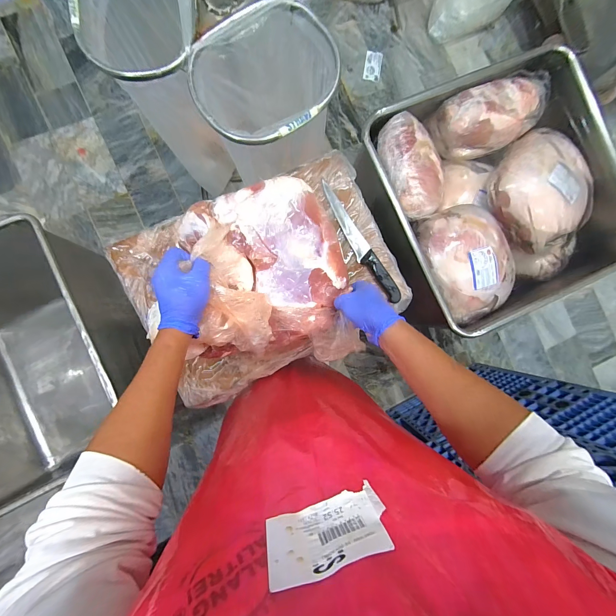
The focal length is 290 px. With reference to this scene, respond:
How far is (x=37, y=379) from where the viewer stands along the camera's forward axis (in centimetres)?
113.9

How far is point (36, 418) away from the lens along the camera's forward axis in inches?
43.50

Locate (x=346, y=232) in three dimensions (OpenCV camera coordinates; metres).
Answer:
(0.090, -0.178, 0.676)

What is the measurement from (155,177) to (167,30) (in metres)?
0.626

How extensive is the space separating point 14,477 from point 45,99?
1489mm

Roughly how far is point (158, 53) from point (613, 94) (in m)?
1.978

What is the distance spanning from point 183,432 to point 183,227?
3.989ft

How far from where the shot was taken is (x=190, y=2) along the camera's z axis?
62.4cm

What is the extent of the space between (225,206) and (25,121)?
1.407 metres

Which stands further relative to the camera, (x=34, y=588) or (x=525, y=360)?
(x=525, y=360)

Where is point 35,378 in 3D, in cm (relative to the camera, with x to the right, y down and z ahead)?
(-108.3, 28.1, 114.1)

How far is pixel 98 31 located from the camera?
66.3 cm

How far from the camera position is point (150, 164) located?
51.61 inches

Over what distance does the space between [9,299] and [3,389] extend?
376 mm

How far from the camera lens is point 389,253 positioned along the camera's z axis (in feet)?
2.231

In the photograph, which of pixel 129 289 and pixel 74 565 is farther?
pixel 129 289

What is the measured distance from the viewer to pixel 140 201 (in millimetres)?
1316

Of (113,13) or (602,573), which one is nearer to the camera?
(602,573)

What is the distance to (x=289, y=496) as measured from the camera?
0.785ft

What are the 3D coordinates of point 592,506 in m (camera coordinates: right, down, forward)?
(0.233, 0.163, 0.235)

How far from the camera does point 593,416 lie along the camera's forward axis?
2.639 feet

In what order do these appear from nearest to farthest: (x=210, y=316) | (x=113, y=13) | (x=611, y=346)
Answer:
(x=210, y=316)
(x=113, y=13)
(x=611, y=346)

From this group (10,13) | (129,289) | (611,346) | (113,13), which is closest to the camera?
(129,289)
